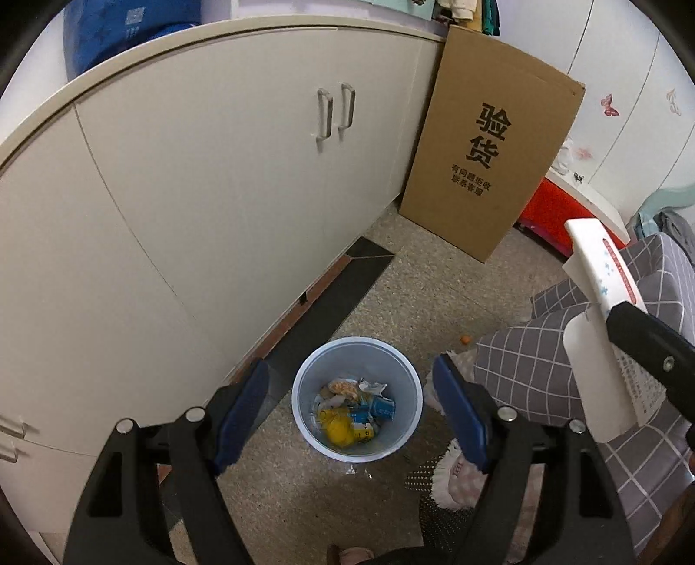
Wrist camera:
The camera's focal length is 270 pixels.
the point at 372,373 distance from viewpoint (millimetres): 633
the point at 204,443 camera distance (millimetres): 61
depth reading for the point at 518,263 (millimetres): 1065
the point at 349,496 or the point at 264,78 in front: point at 264,78
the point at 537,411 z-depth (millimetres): 255
